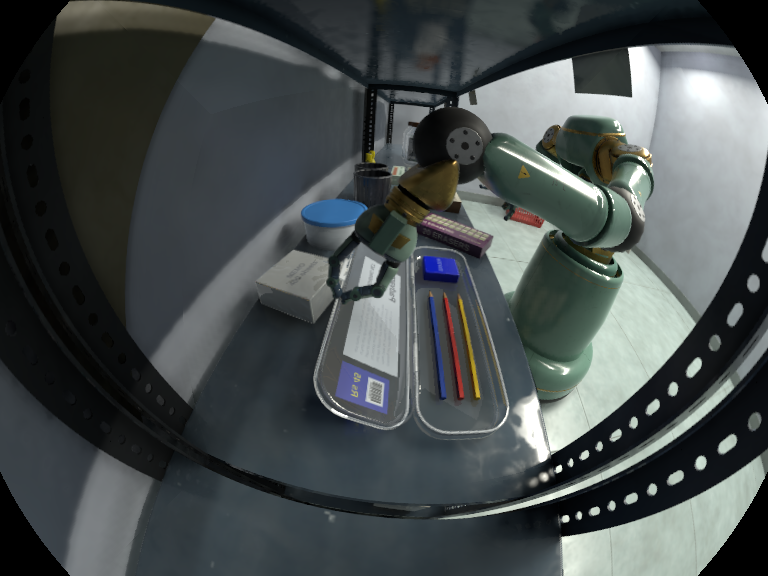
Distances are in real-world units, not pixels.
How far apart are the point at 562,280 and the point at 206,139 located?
799 millimetres

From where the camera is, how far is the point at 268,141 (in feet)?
1.172

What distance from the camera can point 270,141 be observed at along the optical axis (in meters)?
0.363

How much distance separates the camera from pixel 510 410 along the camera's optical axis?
0.754 feet

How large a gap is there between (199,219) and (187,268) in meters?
0.060

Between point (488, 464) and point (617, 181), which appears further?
point (617, 181)

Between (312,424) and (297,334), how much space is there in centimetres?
12.0

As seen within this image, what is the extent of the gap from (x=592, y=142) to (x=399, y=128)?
2.102 metres

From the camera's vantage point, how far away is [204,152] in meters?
0.221

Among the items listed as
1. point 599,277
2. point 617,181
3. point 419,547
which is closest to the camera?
point 419,547

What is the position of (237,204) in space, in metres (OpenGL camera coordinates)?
(-0.213, 0.121, -0.317)

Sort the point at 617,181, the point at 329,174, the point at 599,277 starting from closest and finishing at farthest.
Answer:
the point at 617,181 → the point at 599,277 → the point at 329,174

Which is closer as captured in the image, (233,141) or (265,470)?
(265,470)

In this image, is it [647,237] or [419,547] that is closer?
[419,547]

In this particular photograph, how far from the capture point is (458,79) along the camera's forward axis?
563 mm

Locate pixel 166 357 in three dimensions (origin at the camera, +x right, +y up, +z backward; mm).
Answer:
(-239, -76, -203)

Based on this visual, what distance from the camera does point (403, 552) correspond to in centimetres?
12.3

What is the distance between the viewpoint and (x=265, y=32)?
18.4 centimetres

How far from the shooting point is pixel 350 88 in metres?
0.752

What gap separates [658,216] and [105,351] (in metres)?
3.737

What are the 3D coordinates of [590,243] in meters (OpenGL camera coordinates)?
(0.215, 0.046, -0.204)

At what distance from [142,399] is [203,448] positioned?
76 millimetres

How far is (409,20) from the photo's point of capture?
0.675 ft
